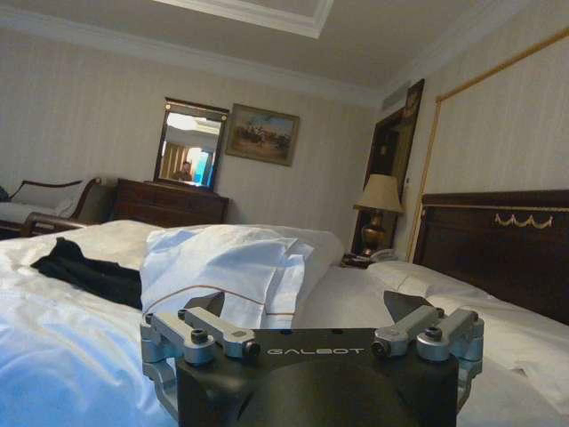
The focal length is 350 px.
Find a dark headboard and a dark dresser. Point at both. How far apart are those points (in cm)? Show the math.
Dark headboard: at (502, 242), depth ≈ 173.2 cm
Dark dresser: at (163, 205), depth ≈ 360.9 cm
Gap in the image plane ≈ 234.7 cm
Depth gap = 360.9 - 173.2 = 187.7 cm
Total distance = √(gap in the image plane² + depth gap²) = √(234.7² + 187.7²) = 300.5 cm
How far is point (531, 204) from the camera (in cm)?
157.9
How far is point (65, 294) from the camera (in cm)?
82.2
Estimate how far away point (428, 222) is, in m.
2.499
